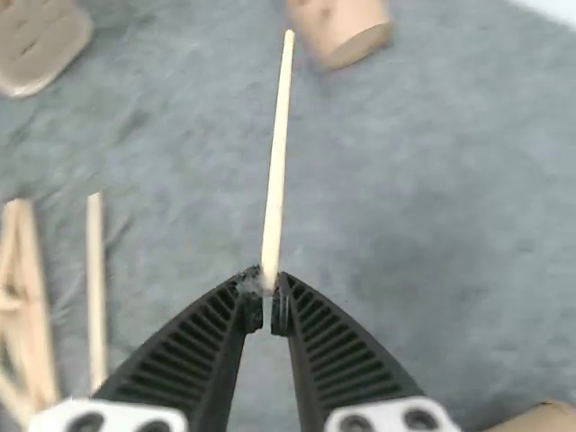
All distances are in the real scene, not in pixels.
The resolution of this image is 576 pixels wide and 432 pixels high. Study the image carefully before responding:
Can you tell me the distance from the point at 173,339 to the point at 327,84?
0.817 feet

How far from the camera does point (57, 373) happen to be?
0.737 ft

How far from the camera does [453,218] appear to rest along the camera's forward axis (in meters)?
0.295

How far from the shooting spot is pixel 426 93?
31.8 cm

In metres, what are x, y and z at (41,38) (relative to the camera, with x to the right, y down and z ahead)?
(-0.158, -0.110, 0.251)

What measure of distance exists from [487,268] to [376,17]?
7.44 inches

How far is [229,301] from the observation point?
0.116m

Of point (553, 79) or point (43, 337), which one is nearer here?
point (43, 337)

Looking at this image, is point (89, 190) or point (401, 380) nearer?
point (401, 380)

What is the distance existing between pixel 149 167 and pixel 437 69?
23.3 cm

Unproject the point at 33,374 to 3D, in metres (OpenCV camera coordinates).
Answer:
(-0.144, 0.086, 0.221)

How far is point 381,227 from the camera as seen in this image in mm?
283

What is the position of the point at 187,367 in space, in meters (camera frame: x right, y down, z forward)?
(-0.024, 0.033, 0.088)

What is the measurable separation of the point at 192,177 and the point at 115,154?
50 mm

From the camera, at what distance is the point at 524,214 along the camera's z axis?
12.06 inches

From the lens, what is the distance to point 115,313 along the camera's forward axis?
23.8 cm

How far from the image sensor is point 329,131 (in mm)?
294

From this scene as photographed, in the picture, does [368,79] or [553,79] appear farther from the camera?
[553,79]

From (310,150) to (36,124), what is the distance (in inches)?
7.00

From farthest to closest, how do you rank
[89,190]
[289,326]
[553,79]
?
1. [553,79]
2. [89,190]
3. [289,326]

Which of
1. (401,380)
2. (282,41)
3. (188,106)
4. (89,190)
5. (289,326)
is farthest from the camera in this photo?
(282,41)

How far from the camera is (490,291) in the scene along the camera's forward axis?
0.286 m

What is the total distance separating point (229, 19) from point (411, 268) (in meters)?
0.224
